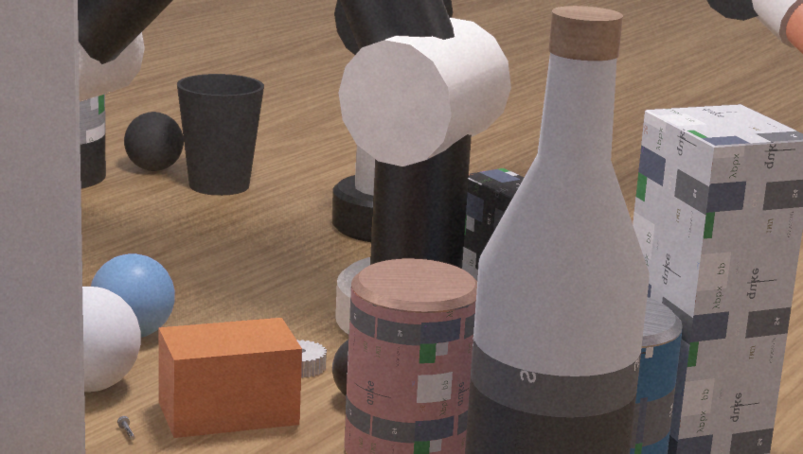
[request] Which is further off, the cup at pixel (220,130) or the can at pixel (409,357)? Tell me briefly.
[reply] The cup.
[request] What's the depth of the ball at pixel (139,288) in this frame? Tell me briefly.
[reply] Approximately 102.7 centimeters.
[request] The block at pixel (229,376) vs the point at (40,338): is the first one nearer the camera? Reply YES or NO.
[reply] NO.
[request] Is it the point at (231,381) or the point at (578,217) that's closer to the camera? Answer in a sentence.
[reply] The point at (578,217) is nearer.
